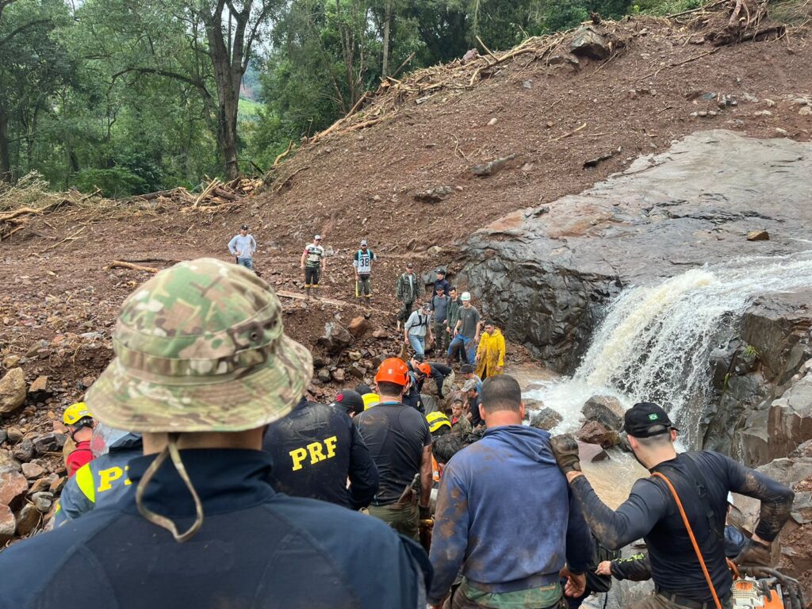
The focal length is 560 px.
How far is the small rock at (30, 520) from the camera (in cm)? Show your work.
Opposite edges: (27, 503), (27, 536)
Real size ≈ 31.0 cm
Size in the image = 536 - 503 = 33 px
Distance = focal length × real size / size in the image = 560 × 31.0 / 33 = 526.1 cm
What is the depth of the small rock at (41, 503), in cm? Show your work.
Opposite edges: (31, 500), (54, 500)
Real size ≈ 23.5 cm
Size in the image = 54 - 31 = 23 px
Distance = focal length × real size / size in the image = 560 × 23.5 / 23 = 572.2 cm
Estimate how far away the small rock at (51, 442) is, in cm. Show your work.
Opposite edges: (33, 445), (66, 439)
Real size ≈ 41.0 cm
Size in the image = √((66 - 33)² + (445 - 439)²) = 34 px
Distance = focal length × real size / size in the image = 560 × 41.0 / 34 = 675.3 cm
